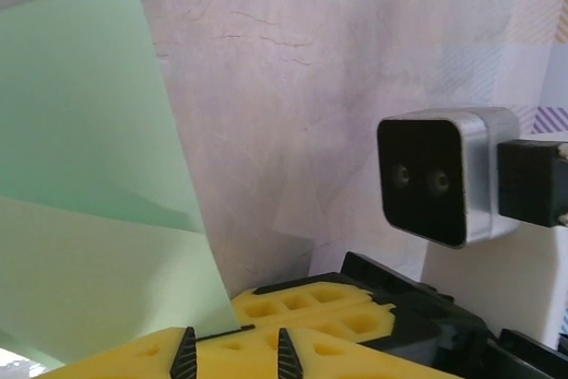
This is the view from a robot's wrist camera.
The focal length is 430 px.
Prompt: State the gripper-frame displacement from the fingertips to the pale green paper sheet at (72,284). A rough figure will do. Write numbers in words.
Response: Left: thirty-seven millimetres, then up: eleven millimetres, then forward: nine millimetres

